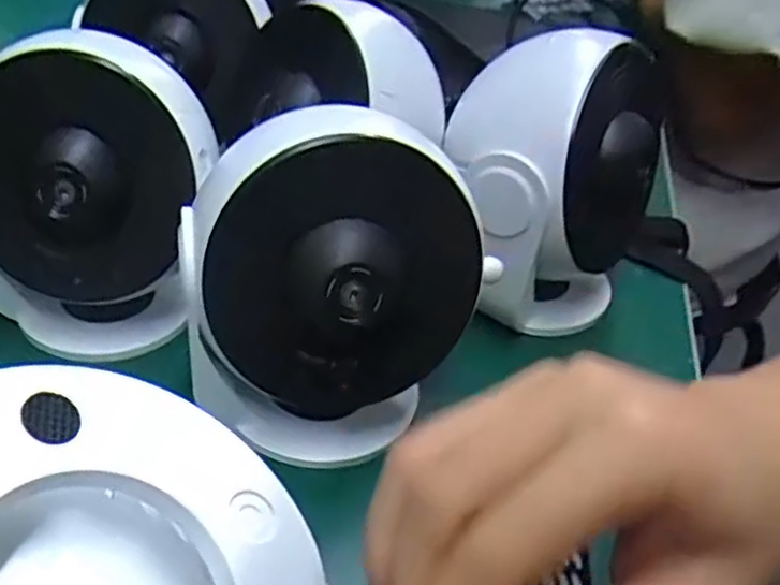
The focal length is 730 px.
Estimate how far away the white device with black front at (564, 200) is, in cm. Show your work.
Edges: (556, 29), (555, 337)
Real size ≈ 13.9 cm
Apparent size = √((556 - 555)² + (337 - 29)²) = 308 px
Distance from the camera = focal length · real size / apparent size = 730 · 13.9 / 308 = 32.9 cm
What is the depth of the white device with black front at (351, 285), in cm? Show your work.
Edges: (330, 105), (330, 468)
Real size ≈ 13.5 cm
Apparent size = 468 - 105 = 363 px
Distance from the camera = focal length · real size / apparent size = 730 · 13.5 / 363 = 27.1 cm
